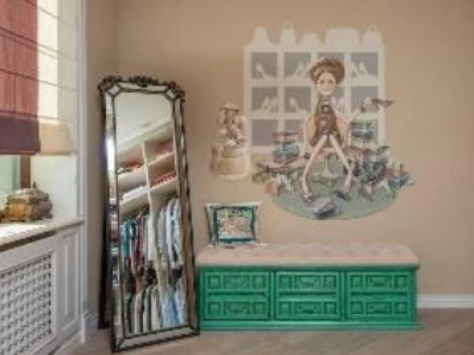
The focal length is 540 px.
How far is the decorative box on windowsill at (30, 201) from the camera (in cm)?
271.1
